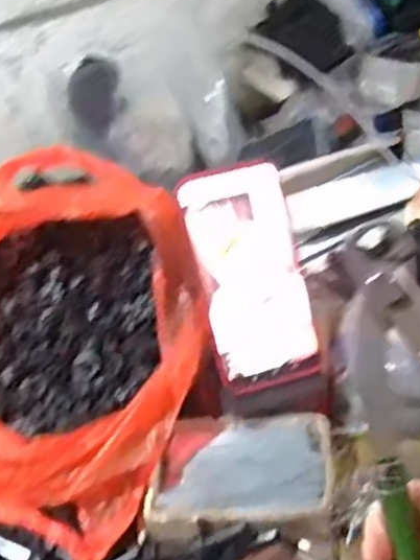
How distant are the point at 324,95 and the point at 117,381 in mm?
449

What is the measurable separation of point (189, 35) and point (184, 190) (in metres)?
0.274

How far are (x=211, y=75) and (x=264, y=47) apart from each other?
0.128 metres

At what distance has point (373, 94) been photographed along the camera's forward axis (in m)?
0.775

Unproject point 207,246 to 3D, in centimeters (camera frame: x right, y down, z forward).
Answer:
(-0.2, -2.5, 51.2)

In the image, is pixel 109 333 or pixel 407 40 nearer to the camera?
pixel 109 333

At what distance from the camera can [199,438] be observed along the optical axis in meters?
0.534

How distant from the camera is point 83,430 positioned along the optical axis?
482 mm

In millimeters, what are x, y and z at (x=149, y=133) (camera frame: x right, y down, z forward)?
(-60, -147, 699)

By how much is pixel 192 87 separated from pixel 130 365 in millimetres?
312

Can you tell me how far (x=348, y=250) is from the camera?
2.321 ft

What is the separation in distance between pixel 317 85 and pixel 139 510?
1.679ft

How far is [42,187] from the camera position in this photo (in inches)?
22.11

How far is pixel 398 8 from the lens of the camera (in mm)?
851

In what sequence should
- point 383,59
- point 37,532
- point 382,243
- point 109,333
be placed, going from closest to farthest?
point 37,532, point 109,333, point 382,243, point 383,59

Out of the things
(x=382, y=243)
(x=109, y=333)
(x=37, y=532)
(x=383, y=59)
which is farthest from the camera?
(x=383, y=59)

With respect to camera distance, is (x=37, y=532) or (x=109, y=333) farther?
(x=109, y=333)

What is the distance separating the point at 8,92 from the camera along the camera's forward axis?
0.758m

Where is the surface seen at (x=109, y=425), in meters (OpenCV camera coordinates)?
(-0.069, 0.100, 0.486)

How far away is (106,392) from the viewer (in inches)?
20.49

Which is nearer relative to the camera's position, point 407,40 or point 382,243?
point 382,243

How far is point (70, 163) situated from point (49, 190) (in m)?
0.028

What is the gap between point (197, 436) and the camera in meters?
0.534
